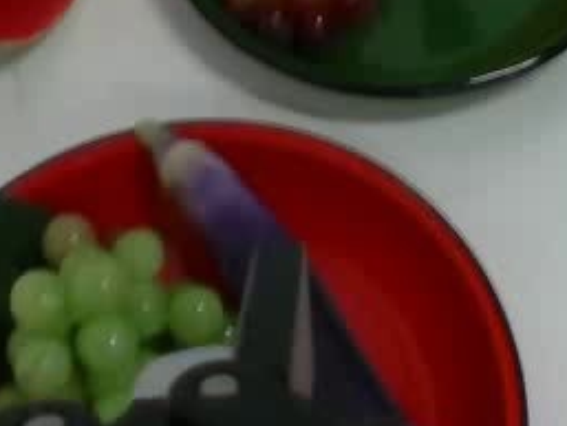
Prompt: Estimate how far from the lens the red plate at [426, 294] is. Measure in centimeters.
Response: Roughly 52.1 centimeters.

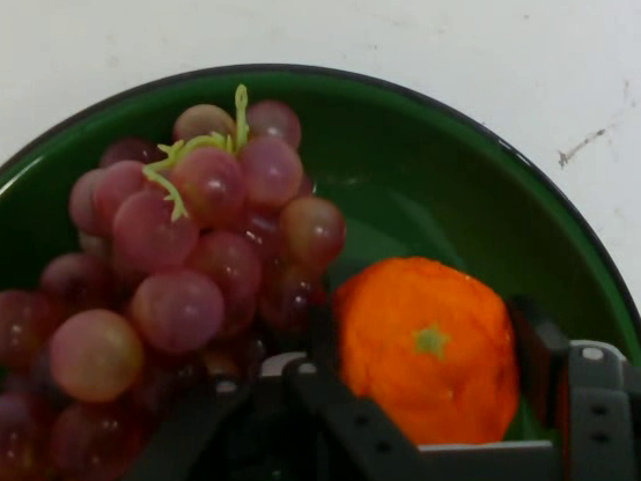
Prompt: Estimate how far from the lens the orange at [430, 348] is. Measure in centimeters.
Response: Roughly 17.2 centimeters.

